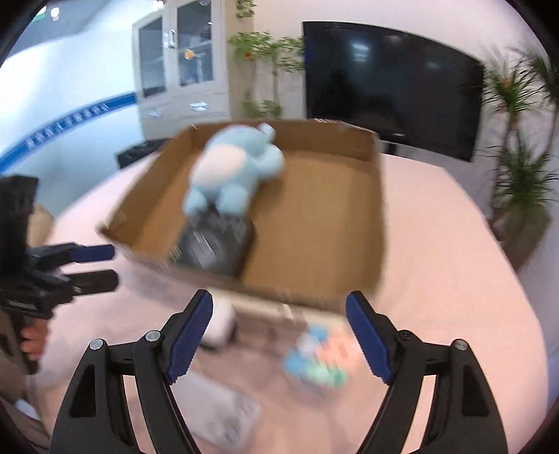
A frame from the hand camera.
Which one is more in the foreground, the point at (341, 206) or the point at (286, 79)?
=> The point at (341, 206).
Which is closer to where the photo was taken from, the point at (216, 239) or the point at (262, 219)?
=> The point at (216, 239).
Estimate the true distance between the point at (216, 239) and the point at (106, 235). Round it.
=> 19 cm.
